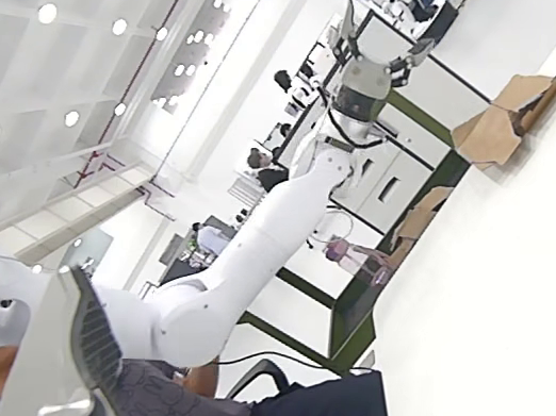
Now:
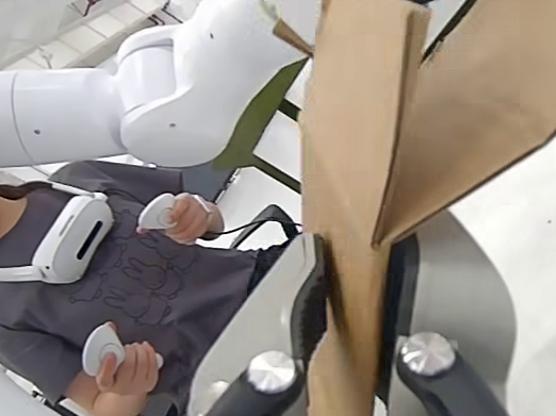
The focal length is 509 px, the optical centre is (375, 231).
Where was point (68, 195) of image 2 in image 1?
hidden
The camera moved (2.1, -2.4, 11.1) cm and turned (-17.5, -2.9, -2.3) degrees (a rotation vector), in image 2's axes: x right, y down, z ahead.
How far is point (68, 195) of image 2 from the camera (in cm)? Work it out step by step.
Match in image 1: hidden, so can't triangulate
Estimated depth ~ 86.0 cm
